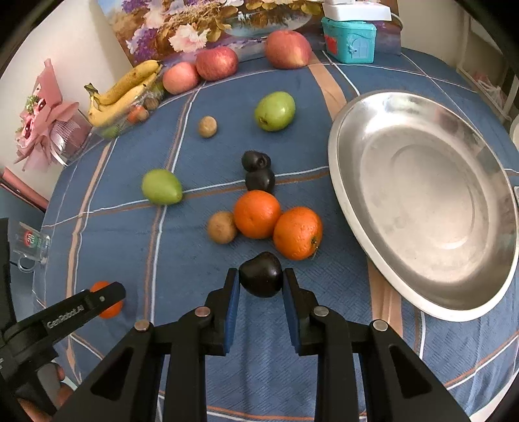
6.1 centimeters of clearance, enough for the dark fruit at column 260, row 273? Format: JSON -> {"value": true}
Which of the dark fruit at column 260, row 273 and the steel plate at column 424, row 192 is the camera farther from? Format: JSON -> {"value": "steel plate"}
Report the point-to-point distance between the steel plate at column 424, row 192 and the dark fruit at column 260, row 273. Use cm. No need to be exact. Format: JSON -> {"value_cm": 16}
